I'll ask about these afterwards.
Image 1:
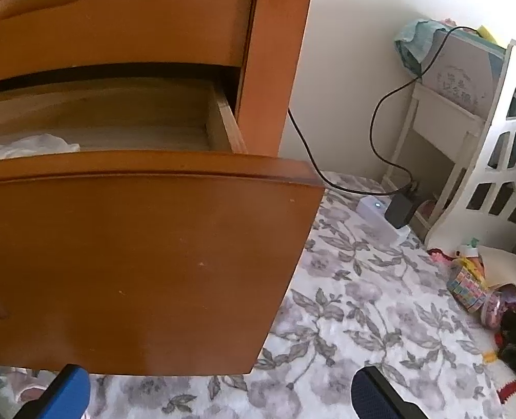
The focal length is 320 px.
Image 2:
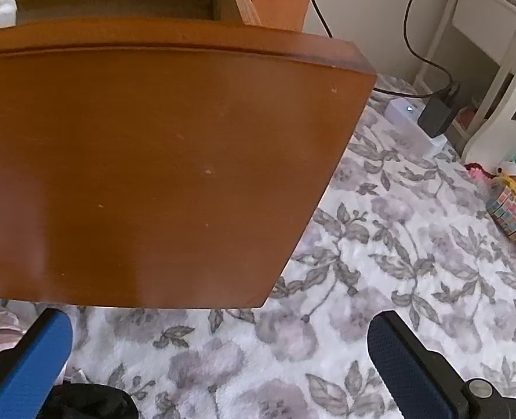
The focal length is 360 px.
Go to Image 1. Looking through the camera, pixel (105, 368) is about 0.155 meters away.
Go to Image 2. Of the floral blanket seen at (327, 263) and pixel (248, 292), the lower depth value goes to pixel (248, 292).
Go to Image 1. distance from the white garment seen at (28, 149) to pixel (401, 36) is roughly 0.669 meters
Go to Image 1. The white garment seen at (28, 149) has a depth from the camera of 0.247 meters.
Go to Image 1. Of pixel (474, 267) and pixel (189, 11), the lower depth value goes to pixel (189, 11).
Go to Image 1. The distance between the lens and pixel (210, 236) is 0.113 meters.
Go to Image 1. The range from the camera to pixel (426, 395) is 0.313 meters.
